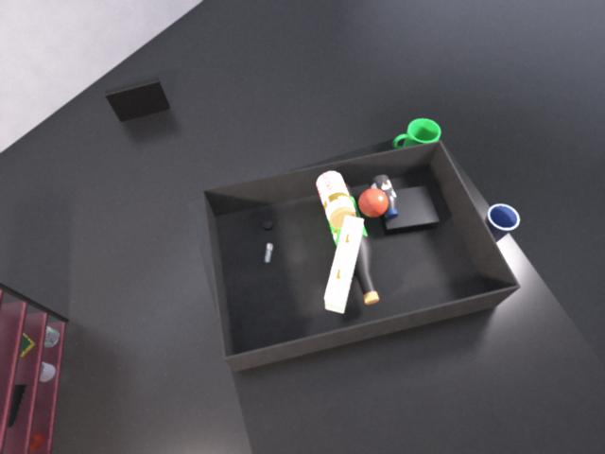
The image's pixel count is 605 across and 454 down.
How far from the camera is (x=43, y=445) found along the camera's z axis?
160.7 cm

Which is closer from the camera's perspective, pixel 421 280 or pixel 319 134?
pixel 421 280

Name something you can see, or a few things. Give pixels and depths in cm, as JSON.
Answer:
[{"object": "ball", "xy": [372, 202], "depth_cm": 88.5}, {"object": "box", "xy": [343, 265], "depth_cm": 78.0}, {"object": "bottle", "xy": [389, 195], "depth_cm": 94.1}]

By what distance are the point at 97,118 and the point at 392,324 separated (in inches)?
97.31

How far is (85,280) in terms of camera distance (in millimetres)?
1983

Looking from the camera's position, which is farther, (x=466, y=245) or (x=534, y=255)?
(x=534, y=255)

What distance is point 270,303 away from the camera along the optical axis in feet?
2.98

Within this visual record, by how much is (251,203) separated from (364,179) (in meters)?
0.30

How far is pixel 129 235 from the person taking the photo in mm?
2106

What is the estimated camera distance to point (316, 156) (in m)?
2.33

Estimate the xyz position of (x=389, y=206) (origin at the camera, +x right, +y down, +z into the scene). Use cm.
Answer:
(20.8, -4.8, 93.6)

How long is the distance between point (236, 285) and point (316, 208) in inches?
11.22

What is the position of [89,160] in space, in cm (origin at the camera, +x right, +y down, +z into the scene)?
(-128.5, -40.2, 237.4)

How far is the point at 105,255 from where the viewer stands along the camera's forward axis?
204.9 centimetres

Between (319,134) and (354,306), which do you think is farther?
(319,134)

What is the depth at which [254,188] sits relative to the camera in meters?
0.97

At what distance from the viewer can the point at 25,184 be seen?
2297 millimetres

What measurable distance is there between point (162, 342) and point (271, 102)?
5.266 feet
